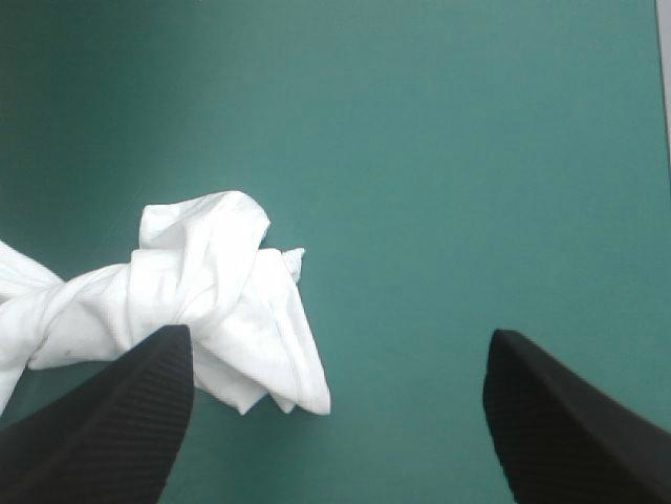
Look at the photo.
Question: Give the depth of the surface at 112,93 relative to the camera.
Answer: About 14.7 in.

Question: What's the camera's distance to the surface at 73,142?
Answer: About 14.2 in.

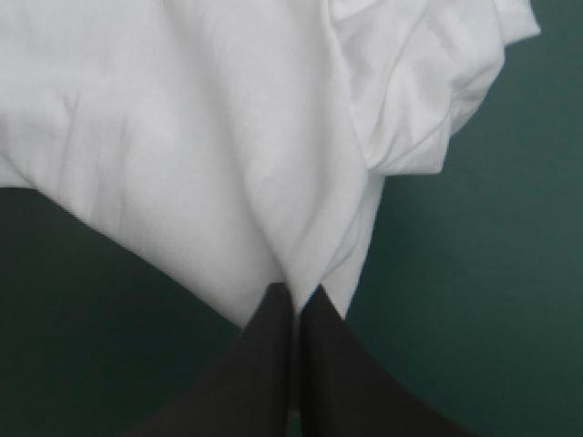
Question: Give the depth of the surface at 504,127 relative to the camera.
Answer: About 8.7 in.

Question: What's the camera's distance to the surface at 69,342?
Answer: About 10.3 in.

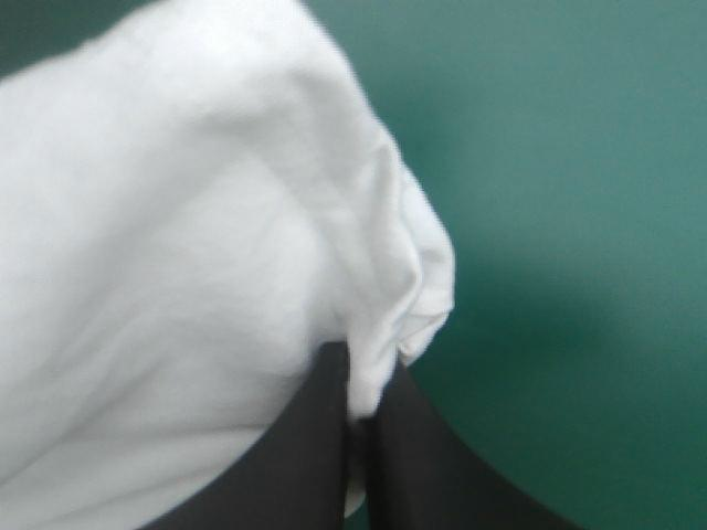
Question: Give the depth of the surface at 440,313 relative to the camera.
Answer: About 4.6 in.

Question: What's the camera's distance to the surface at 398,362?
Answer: About 4.3 in.

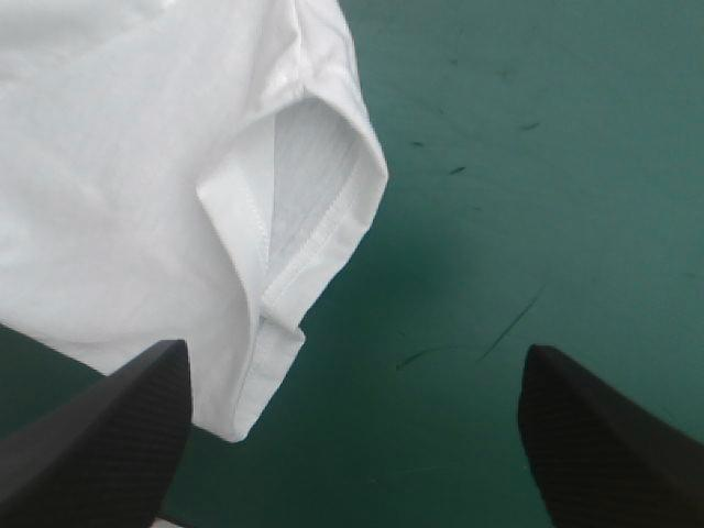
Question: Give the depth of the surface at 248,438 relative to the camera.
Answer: About 8.7 in.

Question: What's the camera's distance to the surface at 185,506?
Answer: About 8.7 in.

